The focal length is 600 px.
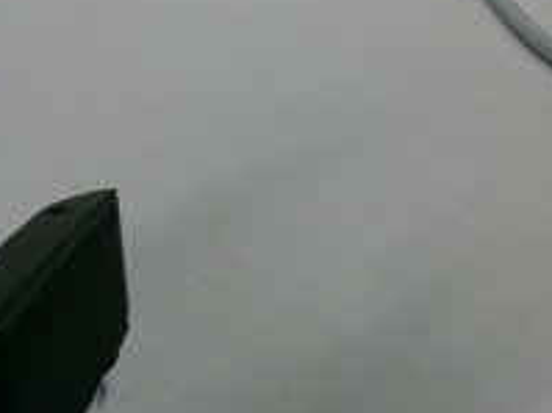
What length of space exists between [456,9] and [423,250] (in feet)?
0.349

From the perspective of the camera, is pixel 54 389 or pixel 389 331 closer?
pixel 54 389

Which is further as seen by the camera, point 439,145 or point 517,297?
point 439,145

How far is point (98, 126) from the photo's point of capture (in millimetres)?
215

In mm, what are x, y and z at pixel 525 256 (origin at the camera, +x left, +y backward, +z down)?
(-72, -170, 14)

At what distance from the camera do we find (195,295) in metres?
0.176

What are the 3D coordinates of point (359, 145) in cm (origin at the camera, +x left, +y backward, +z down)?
(-2.8, -19.7, -2.0)

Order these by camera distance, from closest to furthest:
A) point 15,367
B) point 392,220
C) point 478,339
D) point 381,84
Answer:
point 15,367
point 478,339
point 392,220
point 381,84

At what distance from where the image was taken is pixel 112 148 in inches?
8.23

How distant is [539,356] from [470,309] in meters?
0.021

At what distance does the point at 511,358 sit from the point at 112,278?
0.111m

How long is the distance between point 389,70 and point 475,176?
0.053m

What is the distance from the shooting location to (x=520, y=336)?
0.518ft

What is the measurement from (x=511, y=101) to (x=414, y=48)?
41 millimetres

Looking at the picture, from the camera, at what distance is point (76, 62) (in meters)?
0.234

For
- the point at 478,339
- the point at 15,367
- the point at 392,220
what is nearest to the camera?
the point at 15,367

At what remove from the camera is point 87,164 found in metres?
0.206

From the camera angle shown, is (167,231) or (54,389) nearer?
(54,389)

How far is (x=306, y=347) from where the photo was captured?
0.538ft

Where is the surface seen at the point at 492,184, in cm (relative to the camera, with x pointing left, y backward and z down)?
(-6.7, -18.4, -0.7)

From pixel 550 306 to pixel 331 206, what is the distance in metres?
0.069

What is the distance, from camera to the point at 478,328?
16.1 cm

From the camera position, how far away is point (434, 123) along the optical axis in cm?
19.9
